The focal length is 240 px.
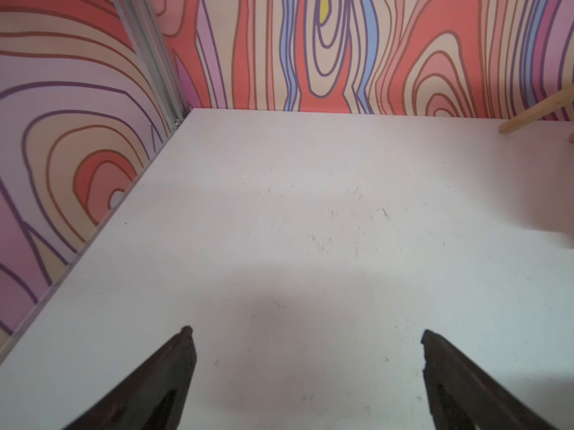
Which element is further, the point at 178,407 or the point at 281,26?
the point at 281,26

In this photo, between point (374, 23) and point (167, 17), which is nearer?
point (374, 23)

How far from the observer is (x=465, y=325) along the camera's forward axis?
0.183 meters

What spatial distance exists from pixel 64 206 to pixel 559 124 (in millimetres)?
676

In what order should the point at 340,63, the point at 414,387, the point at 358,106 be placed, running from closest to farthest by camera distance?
the point at 414,387, the point at 340,63, the point at 358,106

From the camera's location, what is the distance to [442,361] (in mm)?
77

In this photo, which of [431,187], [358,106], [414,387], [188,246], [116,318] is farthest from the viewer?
[358,106]

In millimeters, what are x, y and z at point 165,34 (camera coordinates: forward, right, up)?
(392, -191, 268)

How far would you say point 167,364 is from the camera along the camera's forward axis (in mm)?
88

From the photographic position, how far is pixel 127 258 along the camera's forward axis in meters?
0.255

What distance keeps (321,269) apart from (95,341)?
193mm

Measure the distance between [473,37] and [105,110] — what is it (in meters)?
0.516

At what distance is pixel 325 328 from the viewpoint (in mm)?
193

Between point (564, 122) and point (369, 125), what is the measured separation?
12.02 inches

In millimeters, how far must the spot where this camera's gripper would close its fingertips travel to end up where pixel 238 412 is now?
110

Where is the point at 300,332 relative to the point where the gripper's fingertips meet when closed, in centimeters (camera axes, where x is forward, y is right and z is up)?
(9.7, 0.4, -3.9)

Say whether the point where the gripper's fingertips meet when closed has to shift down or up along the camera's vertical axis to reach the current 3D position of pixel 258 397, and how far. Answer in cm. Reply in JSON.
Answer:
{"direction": "down", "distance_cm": 6.9}

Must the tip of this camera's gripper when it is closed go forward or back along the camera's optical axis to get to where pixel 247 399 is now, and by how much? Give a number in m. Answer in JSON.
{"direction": "forward", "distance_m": 0.074}

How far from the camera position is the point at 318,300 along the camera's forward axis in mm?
207

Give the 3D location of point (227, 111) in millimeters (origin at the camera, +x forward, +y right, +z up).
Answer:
(430, -103, 171)

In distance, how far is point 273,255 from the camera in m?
0.239

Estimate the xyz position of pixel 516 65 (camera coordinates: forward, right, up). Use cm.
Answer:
(33.4, 34.7, 21.3)

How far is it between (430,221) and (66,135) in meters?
0.407

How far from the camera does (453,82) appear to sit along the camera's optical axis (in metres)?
0.364

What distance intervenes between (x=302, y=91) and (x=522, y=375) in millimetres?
421

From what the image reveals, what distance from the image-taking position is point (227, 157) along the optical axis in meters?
0.346
